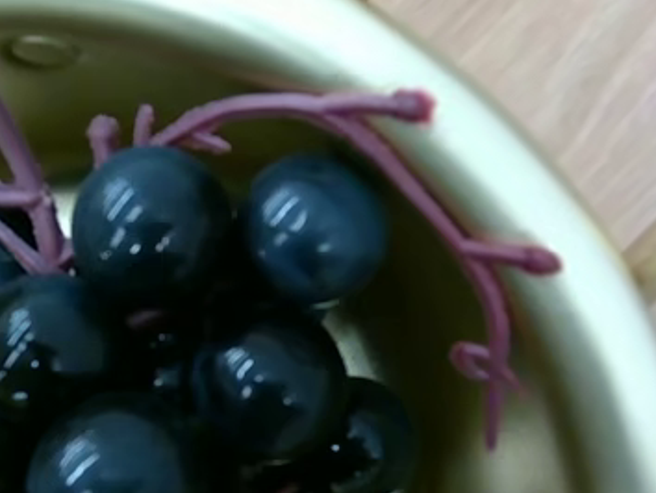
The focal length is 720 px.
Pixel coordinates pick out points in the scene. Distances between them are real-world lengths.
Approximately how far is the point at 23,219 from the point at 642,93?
12.1 cm

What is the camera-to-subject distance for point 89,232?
3.36 inches

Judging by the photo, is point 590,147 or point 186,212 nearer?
point 186,212

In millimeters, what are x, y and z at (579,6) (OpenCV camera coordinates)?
(49, -47, 152)

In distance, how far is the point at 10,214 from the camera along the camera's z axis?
106mm

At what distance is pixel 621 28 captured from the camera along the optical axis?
0.502ft

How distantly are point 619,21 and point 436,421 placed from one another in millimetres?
88

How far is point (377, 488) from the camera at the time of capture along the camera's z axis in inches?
4.36

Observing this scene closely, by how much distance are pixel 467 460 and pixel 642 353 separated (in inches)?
1.79

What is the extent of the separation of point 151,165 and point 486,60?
0.087 m

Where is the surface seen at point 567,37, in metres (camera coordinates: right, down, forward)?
(0.047, -0.041, 0.152)

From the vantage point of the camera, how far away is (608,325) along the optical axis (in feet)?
0.266

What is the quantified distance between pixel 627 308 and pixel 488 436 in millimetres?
38

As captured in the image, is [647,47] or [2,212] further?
[647,47]

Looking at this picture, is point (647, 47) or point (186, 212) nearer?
point (186, 212)

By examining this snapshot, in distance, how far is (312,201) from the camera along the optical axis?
0.088 m

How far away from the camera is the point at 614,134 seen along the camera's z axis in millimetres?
153

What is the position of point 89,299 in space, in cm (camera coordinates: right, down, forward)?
(-3.1, 0.7, 9.1)

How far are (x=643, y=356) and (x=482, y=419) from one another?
0.035 m

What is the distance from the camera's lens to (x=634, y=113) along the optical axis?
0.154 meters

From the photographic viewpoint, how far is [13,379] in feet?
0.283
